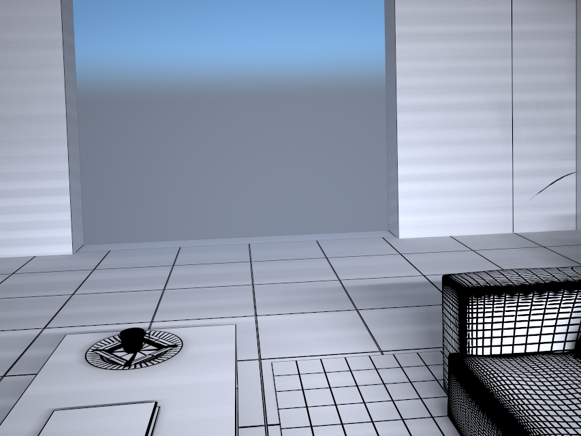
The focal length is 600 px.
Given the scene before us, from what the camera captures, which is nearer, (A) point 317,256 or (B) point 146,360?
(B) point 146,360

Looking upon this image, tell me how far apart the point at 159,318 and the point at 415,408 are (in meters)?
1.69

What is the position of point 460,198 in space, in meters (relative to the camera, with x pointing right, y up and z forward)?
(1.53, 0.18, 5.43)

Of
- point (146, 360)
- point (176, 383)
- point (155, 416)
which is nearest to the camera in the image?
point (155, 416)

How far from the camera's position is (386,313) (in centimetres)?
363

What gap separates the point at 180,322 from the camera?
358 cm

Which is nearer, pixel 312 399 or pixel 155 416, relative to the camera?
pixel 155 416

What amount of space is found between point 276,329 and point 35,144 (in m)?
2.87

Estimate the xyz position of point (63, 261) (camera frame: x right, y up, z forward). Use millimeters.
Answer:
(-1848, -349, 4981)

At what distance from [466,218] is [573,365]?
11.0 ft

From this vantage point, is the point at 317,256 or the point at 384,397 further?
the point at 317,256

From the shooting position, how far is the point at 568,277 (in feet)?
7.73

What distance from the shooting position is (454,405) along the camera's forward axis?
225cm

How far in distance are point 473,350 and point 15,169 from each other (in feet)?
13.6

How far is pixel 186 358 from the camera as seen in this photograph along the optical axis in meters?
2.14

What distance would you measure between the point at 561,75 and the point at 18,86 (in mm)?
4747

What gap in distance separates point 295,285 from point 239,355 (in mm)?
1139

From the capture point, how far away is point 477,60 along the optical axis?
17.1 feet

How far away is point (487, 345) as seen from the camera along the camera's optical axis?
90.9 inches

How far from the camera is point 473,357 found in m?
2.28

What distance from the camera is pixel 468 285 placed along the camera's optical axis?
231 centimetres

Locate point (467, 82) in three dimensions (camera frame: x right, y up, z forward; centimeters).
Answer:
(158, 120, 524)

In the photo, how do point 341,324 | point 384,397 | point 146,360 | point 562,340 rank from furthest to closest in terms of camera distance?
point 341,324
point 384,397
point 562,340
point 146,360
